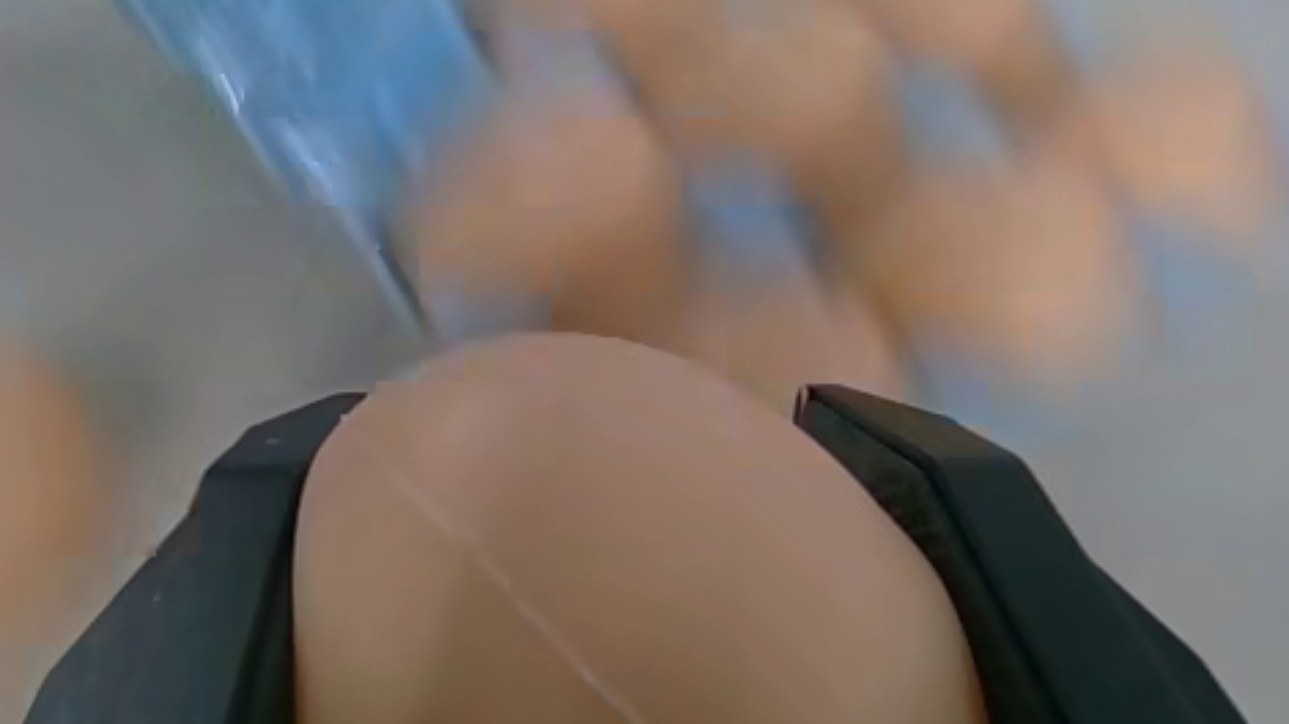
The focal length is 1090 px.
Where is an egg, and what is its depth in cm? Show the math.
Pixel: (999, 267)
Edges: (889, 212), (1143, 308)
Size in the image = √((1143 − 889)² + (308 − 212)²) = 272 px
Actual size ≈ 3.9 cm
Distance = focal length × actual size / size in the image = 1090 × 3.9 / 272 = 15.6 cm
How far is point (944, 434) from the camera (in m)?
0.080
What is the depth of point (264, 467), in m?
0.076
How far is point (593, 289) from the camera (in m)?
0.161
